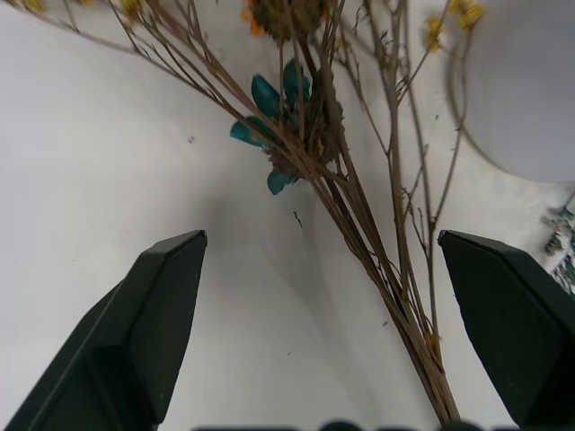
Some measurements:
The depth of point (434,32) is 0.15 meters.
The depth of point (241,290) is 0.14 meters.
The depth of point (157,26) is 0.13 meters.
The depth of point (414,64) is 0.16 meters.
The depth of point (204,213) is 0.14 meters.
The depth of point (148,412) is 0.07 meters.
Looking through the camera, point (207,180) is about 0.14 meters away.
